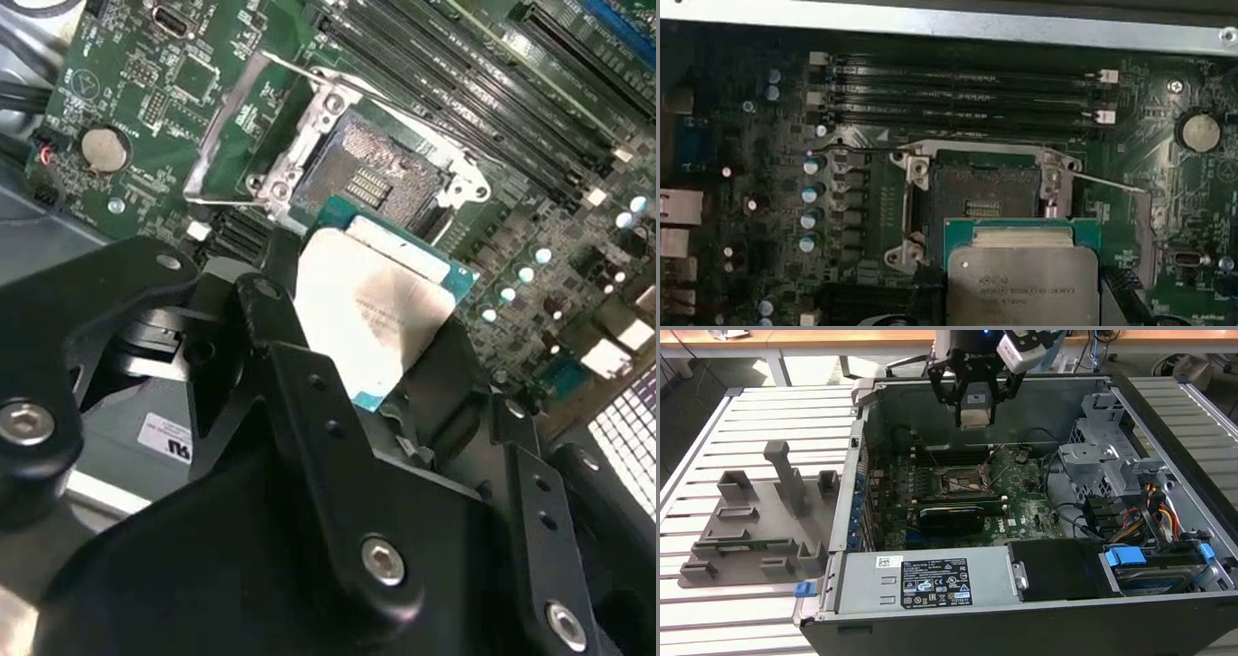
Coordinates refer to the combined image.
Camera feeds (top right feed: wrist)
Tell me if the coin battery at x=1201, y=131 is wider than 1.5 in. no
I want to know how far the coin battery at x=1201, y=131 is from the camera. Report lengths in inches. 10.9 in
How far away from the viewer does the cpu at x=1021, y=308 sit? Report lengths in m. 0.149 m
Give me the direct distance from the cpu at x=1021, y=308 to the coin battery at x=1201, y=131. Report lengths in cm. 17.1 cm
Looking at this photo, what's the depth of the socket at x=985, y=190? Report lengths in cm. 28.2 cm
